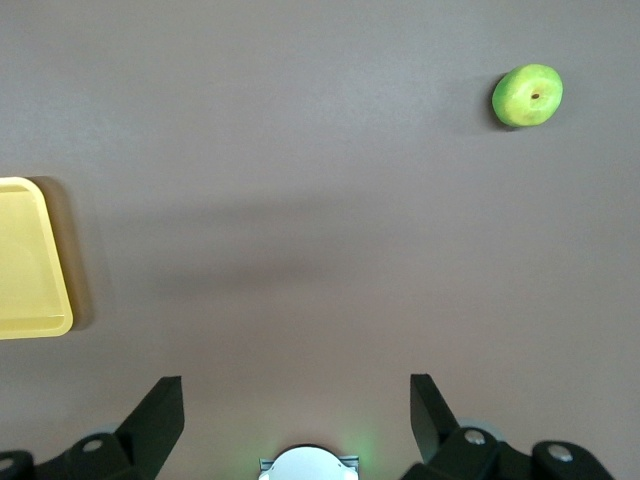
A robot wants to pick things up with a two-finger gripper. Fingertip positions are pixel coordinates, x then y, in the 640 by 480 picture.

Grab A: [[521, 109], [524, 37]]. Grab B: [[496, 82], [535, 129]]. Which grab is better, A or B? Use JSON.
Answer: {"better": "B", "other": "finger_hits_object"}

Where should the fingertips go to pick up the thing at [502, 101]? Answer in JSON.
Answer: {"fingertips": [[521, 62], [527, 130]]}

